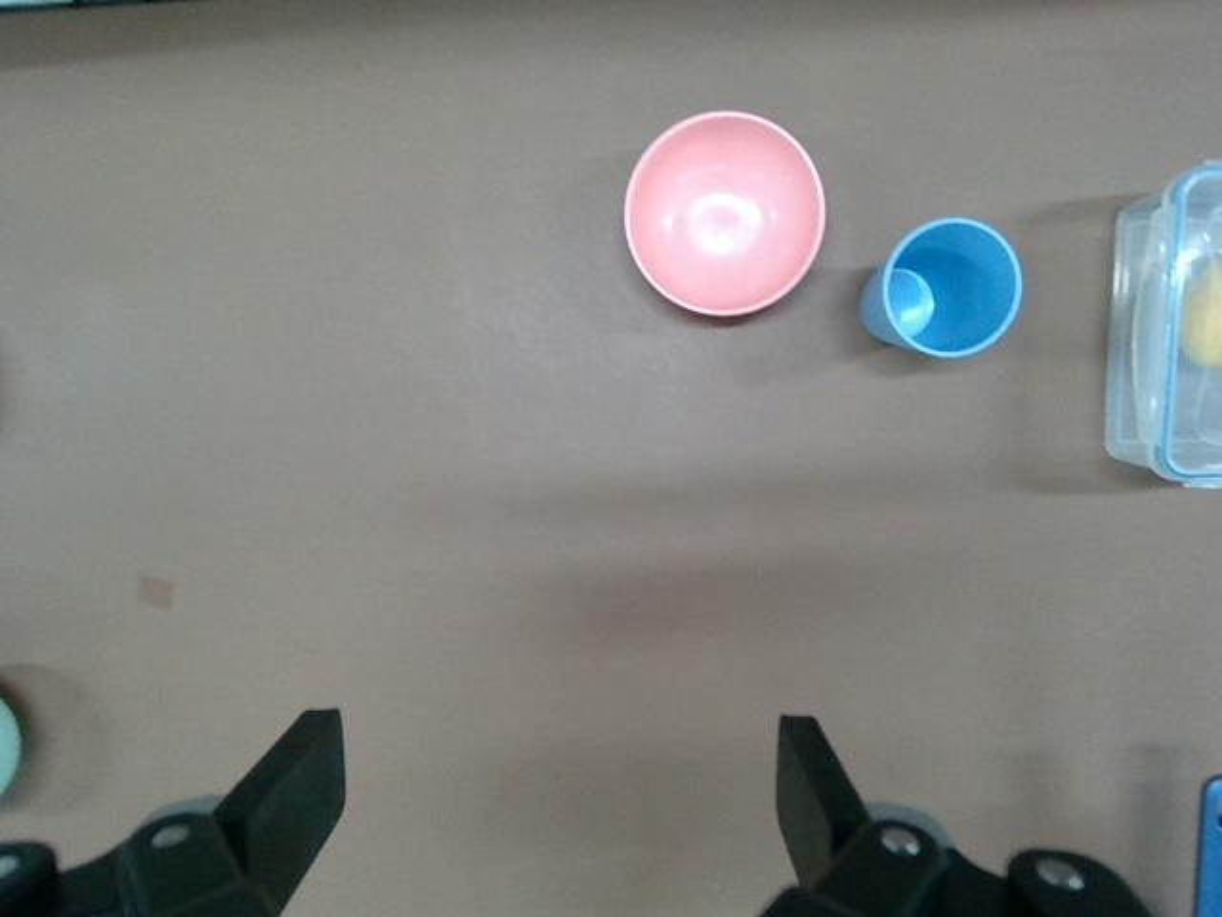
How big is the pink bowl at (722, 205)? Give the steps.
True size ~ 13.6 cm
Edge pixels: (724, 111), (724, 316)
Size in the image = 316 - 111 = 205 px
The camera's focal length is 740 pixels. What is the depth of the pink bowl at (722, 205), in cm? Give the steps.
Distance from the camera = focal length * true size / size in the image = 740 * 13.6 / 205 = 49.1 cm
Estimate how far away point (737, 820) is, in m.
0.60
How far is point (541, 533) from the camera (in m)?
0.58
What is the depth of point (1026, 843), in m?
0.59
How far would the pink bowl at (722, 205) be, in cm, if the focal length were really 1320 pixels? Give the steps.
Distance from the camera = focal length * true size / size in the image = 1320 * 13.6 / 205 = 87.6 cm
